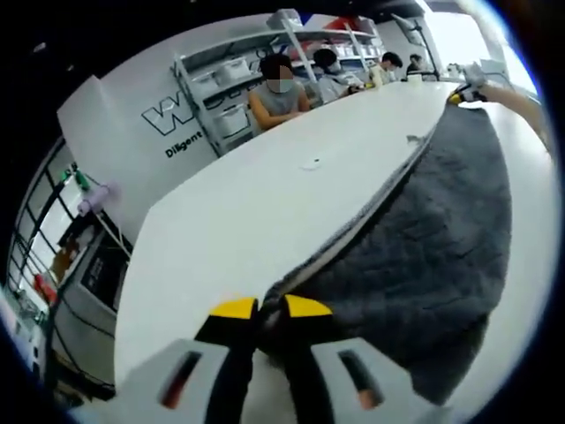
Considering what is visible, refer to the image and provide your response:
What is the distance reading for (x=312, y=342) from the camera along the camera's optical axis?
63 millimetres

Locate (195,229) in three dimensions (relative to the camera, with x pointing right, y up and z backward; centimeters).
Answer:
(-16.5, -3.2, -34.8)

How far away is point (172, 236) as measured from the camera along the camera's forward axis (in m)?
0.373

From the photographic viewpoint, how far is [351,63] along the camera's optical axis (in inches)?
101.67

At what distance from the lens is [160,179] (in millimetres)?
1964

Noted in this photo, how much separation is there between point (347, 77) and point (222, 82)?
1288 mm

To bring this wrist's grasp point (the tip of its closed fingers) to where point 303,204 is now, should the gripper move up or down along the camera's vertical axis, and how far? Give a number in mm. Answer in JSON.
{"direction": "up", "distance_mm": 62}

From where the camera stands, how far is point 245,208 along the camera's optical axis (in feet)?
1.050

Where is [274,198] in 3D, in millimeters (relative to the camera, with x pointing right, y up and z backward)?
(-7, 24, -307)

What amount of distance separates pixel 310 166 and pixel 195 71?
244.7 cm

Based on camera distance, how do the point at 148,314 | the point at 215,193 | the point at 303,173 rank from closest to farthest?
1. the point at 148,314
2. the point at 303,173
3. the point at 215,193

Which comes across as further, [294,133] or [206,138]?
[206,138]

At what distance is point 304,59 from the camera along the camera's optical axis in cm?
194.7

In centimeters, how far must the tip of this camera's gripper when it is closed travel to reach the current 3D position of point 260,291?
5.5

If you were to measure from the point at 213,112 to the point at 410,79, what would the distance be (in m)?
2.201

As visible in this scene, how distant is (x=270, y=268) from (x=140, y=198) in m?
2.424

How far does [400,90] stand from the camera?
74.0 centimetres

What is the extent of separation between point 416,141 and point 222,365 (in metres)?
0.391

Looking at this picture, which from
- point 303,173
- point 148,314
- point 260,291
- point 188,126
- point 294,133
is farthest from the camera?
point 188,126

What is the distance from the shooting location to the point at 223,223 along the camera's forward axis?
31.6 cm

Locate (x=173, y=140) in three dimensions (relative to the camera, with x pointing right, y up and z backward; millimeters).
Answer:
(-1289, 900, -1915)

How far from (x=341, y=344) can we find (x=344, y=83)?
1.863 m

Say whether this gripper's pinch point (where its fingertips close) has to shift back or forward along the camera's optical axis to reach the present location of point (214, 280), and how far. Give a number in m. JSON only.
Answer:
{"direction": "forward", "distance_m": 0.085}

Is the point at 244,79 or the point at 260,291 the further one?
the point at 244,79

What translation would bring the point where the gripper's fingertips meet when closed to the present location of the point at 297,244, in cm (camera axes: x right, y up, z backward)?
(2.3, 1.6, -7.8)

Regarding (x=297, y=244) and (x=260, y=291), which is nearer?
(x=260, y=291)

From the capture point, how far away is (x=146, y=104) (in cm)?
158.6
